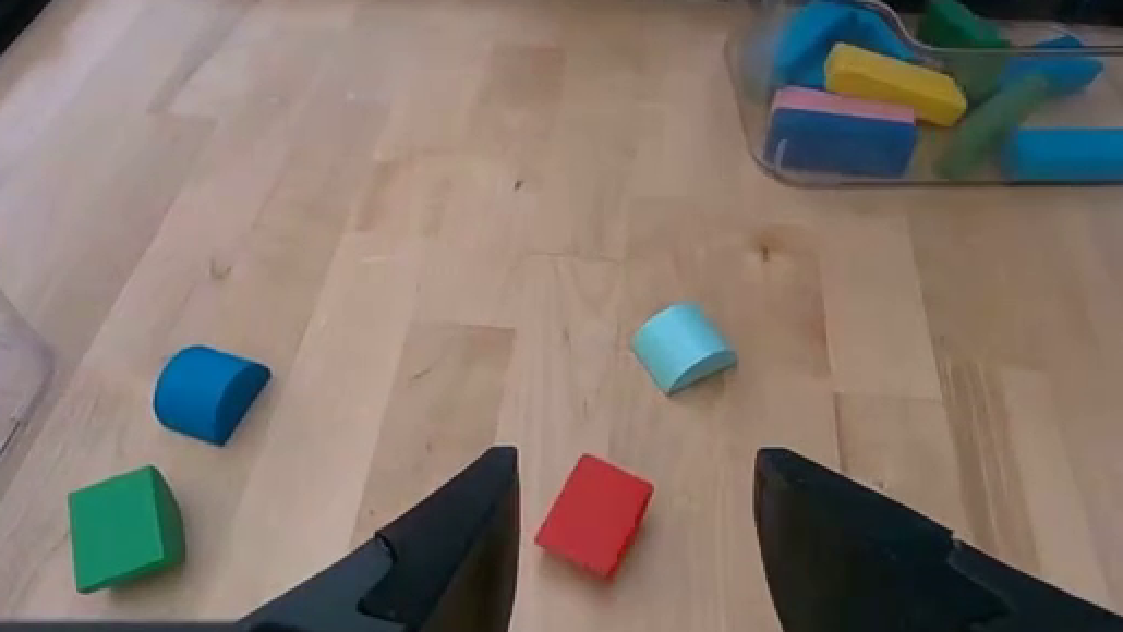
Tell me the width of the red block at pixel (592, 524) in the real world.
roughly 0.029 m
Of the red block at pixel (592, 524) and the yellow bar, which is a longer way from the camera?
the yellow bar
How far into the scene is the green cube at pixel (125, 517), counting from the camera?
roughly 0.248 m
